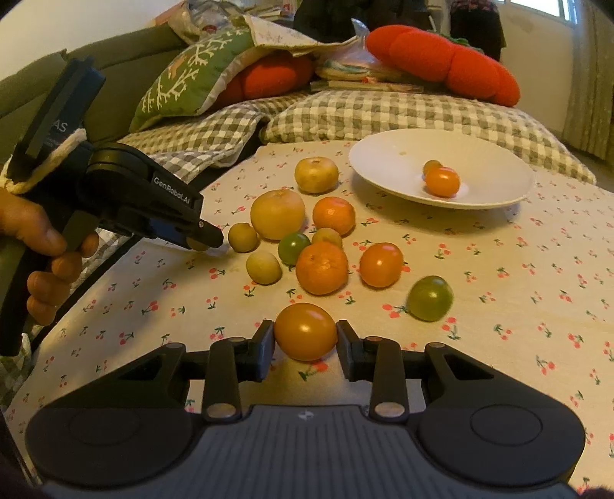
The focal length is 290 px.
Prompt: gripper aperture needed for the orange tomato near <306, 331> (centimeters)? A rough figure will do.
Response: A grasp on the orange tomato near <306, 331> requires a jaw opening of about 3 centimeters.

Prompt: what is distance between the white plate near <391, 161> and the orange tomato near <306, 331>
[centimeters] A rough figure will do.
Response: The actual distance between the white plate near <391, 161> and the orange tomato near <306, 331> is close to 27 centimeters.

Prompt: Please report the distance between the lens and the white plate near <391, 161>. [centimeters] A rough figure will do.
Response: From the lens, the white plate near <391, 161> is about 32 centimeters away.

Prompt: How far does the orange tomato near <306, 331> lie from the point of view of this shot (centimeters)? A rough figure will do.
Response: The orange tomato near <306, 331> lies at roughly 13 centimeters from the camera.

